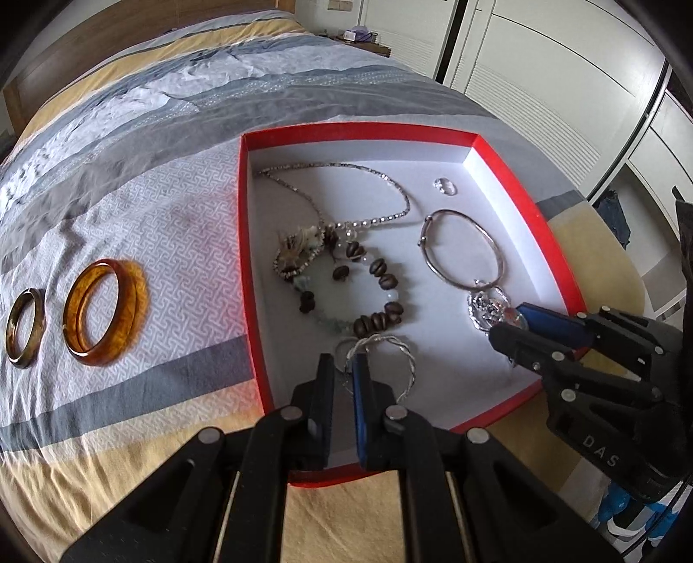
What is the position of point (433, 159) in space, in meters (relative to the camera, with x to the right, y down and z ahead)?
(0.083, -0.121, 0.212)

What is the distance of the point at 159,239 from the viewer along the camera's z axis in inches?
5.89

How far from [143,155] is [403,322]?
30.4 centimetres

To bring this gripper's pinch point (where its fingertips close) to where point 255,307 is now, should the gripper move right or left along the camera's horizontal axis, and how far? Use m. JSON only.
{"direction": "left", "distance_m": 0.038}

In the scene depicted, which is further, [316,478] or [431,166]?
[431,166]

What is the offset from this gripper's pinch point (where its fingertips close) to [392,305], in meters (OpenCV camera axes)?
(0.028, -0.027, 0.015)

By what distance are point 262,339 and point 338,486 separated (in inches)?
3.11

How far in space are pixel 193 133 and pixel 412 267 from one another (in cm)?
26.2

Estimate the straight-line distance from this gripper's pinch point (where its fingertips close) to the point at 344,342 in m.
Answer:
0.011

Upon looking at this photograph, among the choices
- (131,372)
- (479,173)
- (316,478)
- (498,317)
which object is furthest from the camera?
(479,173)

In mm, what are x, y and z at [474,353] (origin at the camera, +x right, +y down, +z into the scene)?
(79, 37, 143)

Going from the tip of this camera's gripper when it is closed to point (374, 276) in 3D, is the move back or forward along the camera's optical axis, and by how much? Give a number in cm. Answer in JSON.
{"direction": "forward", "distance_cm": 2.6}

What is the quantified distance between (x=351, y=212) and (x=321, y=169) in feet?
0.162

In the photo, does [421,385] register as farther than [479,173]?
No

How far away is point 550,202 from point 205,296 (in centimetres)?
35.0

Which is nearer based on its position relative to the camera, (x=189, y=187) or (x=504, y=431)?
(x=504, y=431)

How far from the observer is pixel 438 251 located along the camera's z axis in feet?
0.565

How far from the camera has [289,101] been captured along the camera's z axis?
0.259 m

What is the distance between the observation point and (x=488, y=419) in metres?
0.098

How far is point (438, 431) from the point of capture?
0.073m

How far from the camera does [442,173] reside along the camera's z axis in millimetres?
211

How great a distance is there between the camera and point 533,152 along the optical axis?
1.001 ft

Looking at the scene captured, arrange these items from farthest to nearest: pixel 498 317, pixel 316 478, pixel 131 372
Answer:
1. pixel 498 317
2. pixel 131 372
3. pixel 316 478

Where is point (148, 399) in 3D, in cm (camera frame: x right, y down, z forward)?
(-10.6, 5.8, 10.7)

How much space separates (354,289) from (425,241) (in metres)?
0.062

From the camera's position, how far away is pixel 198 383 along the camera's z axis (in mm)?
116

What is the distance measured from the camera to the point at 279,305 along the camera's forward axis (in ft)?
0.462
